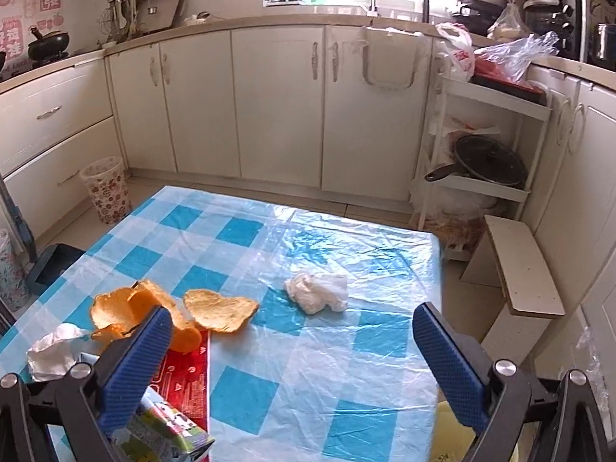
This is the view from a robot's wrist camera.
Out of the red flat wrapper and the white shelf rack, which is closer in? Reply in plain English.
Weighing the red flat wrapper against the white shelf rack for camera distance, the nearer is the red flat wrapper.

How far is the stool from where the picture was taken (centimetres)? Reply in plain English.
From where the picture was taken, the stool is about 56.1 centimeters away.

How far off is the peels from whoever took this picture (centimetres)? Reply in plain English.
Seen from the camera, the peels lies at a depth of 30.4 centimeters.

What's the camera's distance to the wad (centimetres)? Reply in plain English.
The distance between the lens and the wad is 31.8 centimeters.

